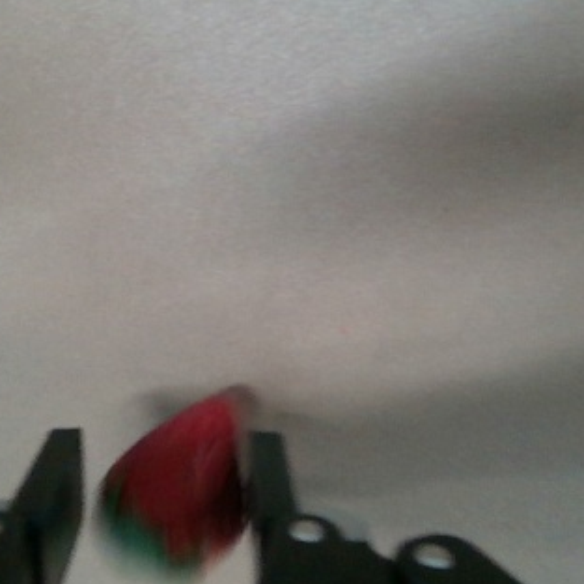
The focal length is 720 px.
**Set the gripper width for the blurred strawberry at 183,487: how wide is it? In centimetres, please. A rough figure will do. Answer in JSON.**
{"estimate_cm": 3}

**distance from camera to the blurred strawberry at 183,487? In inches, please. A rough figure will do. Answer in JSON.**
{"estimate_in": 6}

